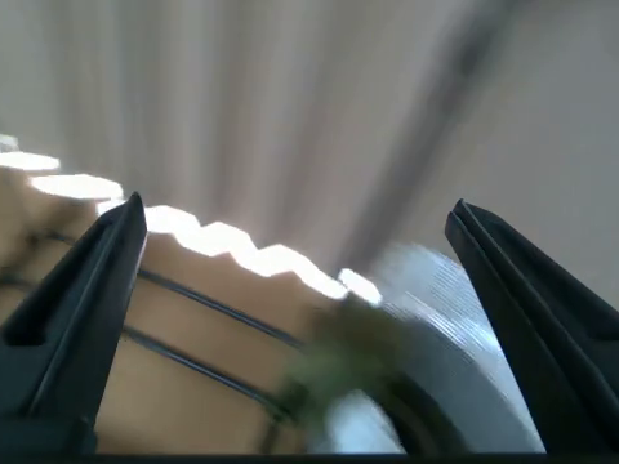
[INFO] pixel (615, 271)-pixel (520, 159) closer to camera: pixel (520, 159)
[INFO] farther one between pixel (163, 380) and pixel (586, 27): pixel (163, 380)
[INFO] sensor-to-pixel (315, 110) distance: 31.9 in
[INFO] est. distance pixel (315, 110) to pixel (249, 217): 14.4 in
